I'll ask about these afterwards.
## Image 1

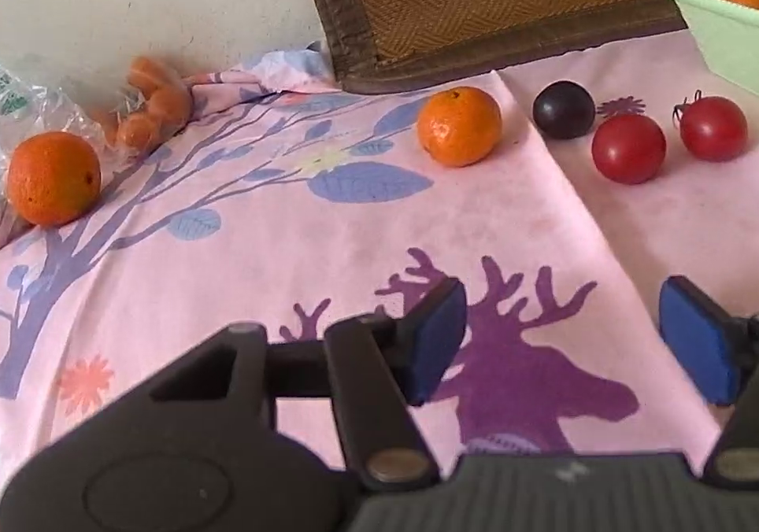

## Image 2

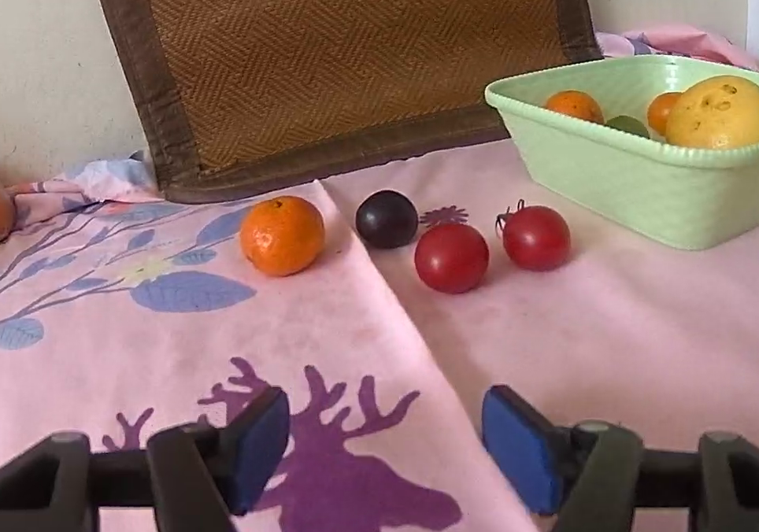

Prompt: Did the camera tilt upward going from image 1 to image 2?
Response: yes

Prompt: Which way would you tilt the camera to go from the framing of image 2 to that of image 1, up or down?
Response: down

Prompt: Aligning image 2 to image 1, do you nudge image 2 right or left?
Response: right

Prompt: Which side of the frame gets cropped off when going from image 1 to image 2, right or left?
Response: left

